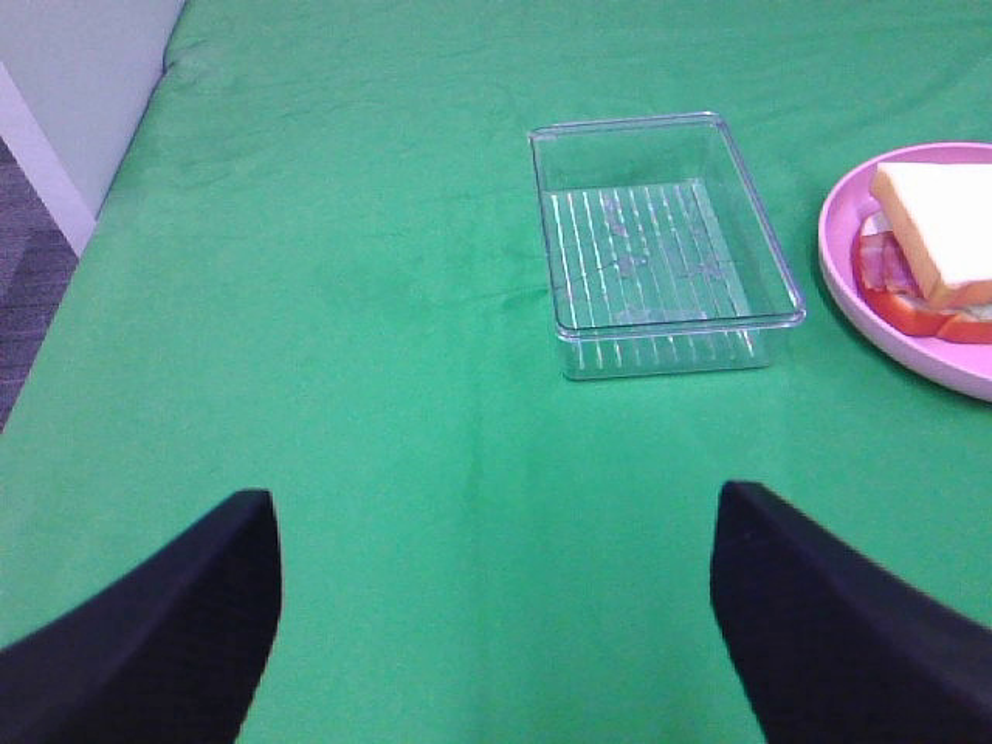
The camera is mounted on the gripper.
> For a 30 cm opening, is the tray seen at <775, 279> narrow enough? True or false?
True.
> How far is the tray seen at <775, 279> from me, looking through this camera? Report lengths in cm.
Approximately 43.6 cm.
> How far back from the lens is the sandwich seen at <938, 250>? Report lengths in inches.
Approximately 16.6 in.
